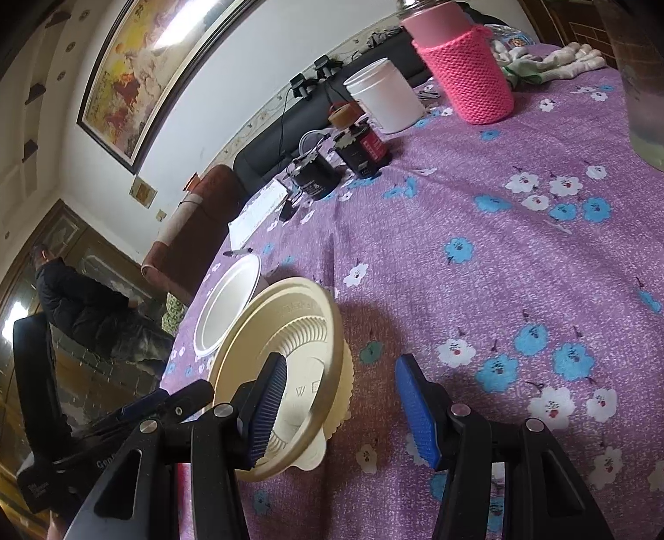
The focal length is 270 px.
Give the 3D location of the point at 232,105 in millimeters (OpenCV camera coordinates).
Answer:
(-654, -1094, 1439)

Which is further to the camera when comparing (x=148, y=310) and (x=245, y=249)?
(x=148, y=310)

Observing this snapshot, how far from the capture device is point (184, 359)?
0.393 m

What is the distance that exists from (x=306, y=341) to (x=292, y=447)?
11.4cm

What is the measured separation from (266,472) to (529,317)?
0.157 meters

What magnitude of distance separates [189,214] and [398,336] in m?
1.588

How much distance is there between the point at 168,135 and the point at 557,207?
2.269 m

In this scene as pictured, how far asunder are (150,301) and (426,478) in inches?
141.18

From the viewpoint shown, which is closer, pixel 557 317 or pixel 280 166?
pixel 557 317

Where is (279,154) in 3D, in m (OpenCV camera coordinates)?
(-0.305, -0.667, 1.426)

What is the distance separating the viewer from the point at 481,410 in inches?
4.01

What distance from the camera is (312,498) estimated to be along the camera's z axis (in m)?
0.122

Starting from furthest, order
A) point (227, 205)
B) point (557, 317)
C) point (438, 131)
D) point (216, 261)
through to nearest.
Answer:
point (227, 205), point (216, 261), point (438, 131), point (557, 317)

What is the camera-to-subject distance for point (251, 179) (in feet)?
5.131

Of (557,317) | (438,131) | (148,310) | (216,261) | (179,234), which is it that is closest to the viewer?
(557,317)

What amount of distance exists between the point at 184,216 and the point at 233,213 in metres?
0.367

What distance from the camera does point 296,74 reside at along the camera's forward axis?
126.8 cm

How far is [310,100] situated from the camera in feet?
4.043

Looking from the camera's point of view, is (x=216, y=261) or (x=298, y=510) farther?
(x=216, y=261)

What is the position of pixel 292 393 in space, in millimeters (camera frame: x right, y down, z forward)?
(-31, 95, 190)

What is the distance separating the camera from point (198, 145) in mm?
1677

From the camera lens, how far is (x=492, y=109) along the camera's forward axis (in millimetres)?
208

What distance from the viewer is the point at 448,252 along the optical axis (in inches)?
6.88
